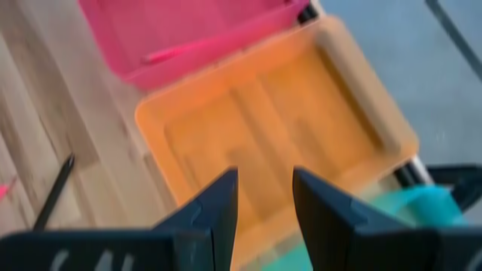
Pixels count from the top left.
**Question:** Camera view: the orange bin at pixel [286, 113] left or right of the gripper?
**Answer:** right

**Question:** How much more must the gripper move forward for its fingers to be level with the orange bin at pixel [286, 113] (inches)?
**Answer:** 8.7 in

